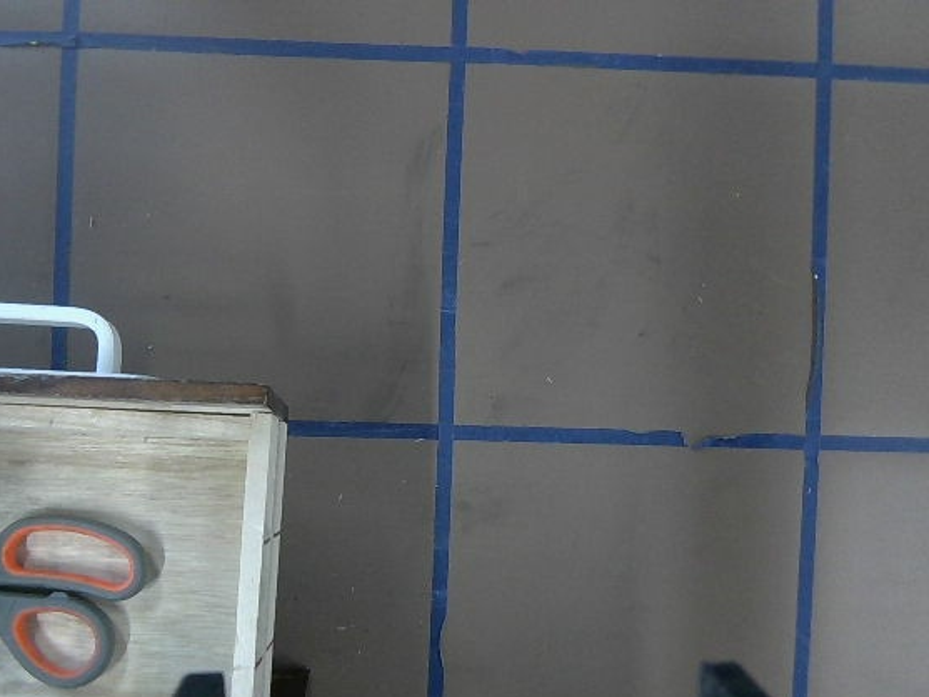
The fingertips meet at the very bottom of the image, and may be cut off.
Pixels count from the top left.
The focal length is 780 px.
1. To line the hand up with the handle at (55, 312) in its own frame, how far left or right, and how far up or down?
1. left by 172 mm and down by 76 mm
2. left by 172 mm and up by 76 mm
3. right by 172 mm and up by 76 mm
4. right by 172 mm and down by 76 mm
2
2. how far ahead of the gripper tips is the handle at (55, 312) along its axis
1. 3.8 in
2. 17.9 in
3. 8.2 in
3
